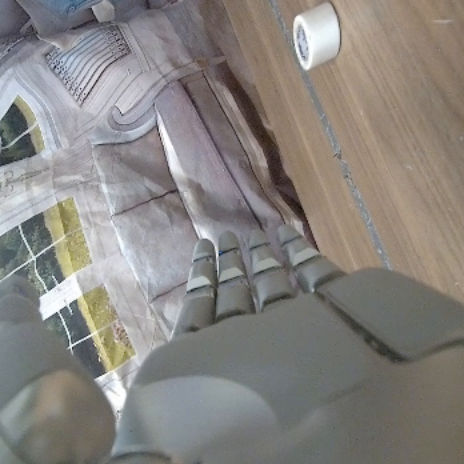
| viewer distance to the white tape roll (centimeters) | 24.7 |
